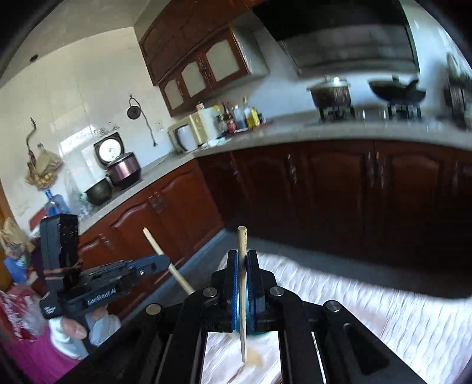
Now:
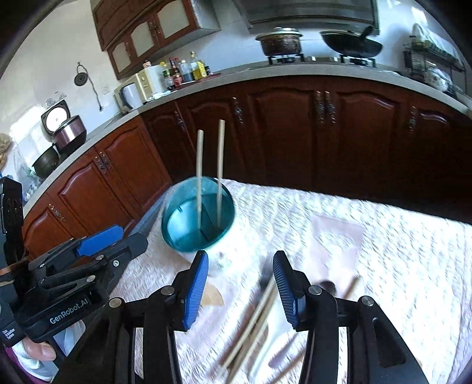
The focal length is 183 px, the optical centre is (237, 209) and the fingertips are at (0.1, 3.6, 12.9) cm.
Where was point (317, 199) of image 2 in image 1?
[355, 291]
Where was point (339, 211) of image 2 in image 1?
[371, 303]
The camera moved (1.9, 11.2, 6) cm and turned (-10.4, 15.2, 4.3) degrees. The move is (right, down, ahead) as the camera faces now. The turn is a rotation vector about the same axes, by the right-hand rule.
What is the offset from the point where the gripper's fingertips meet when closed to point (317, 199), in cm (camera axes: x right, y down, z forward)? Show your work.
Same point in image 1: (355, 291)
Lens distortion: too large to triangulate
Estimated depth ≈ 31.6 cm
Right of the camera ≈ 14.8 cm
Down from the camera ≈ -1.9 cm
From the fingertips = (right, down, depth) − fingertips = (14.8, -1.9, 31.6) − (0.1, 3.6, 12.9) = (14.7, -5.5, 18.7) cm
Would the fingertips close on that exact spot? no
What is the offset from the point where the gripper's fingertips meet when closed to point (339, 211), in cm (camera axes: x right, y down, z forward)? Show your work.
Same point in image 1: (371, 303)
Lens distortion: too large to triangulate
Estimated depth ≈ 29.0 cm
Right of the camera ≈ 18.2 cm
Down from the camera ≈ 0.2 cm
From the fingertips = (right, down, depth) − fingertips = (18.2, 0.2, 29.0) − (0.1, 3.6, 12.9) = (18.1, -3.4, 16.1) cm
Would the fingertips close on that exact spot? no
